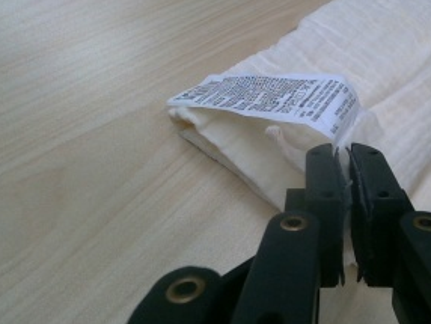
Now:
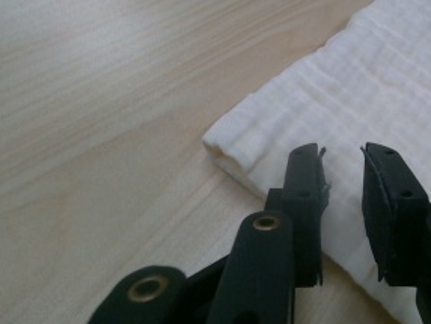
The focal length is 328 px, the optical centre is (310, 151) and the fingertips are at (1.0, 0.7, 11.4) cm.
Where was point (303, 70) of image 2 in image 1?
[255, 61]
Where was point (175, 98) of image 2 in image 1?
[154, 93]
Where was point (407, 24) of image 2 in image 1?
[346, 25]
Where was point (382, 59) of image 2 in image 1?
[321, 52]
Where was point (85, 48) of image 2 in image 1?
[78, 55]
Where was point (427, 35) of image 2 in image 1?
[363, 33]
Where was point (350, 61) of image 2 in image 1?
[294, 53]
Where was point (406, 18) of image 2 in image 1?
[345, 20]
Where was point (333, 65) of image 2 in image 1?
[280, 56]
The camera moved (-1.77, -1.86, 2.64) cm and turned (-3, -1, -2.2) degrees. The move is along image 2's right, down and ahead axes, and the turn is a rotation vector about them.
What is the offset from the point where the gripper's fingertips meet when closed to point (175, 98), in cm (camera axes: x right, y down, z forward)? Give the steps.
In image 1: (154, 93)
Lens distortion: small
Corrected for the turn = (154, 93) rotated by (3, 1, 2.2) degrees = (162, 70)
Parallax in y = 70 − 98 = -28 px
Pixels from centre = 70 − 151 = -81 px
Depth = (focal length × move down − pixels from centre × move ahead) / parallax = (328 × (-1.86) − (-81) × 2.64) / (-28) = (-610.08 − (-213.84)) / (-28) = -396.24 / (-28) = 14.2 cm
Right of the camera = (x − centre x) × depth / focal length = (175 − 310) × 14.2 / 328 = -5.8 cm
Down from the camera = (y − centre y) × depth / focal length = (98 − 151) × 14.2 / 328 = -2.3 cm
Offset = (right, down, depth) − fingertips = (-5.8, -2.3, 14.2) − (1.0, 0.7, 11.4) = (-6.8, -3.0, 2.8) cm
Would the fingertips close on that exact spot? no
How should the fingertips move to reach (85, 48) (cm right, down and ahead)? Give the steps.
In image 1: (78, 55)
Lens distortion: small
Corrected for the turn = (78, 55) rotated by (3, 1, 2.2) degrees = (87, 28)
Parallax in y = 28 − 48 = -20 px
Pixels from centre = 28 − 151 = -123 px
Depth = (focal length × move down − pixels from centre × move ahead) / parallax = (328 × (-1.86) − (-123) × 2.64) / (-20) = (-610.08 − (-324.72)) / (-20) = -285.36 / (-20) = 14.3 cm
Right of the camera ≈ -10.0 cm
Down from the camera ≈ -4.5 cm
Offset = (right, down, depth) − fingertips = (-10.0, -4.5, 14.3) − (1.0, 0.7, 11.4) = (-11.0, -5.2, 2.9) cm
Would the fingertips close on that exact spot? no
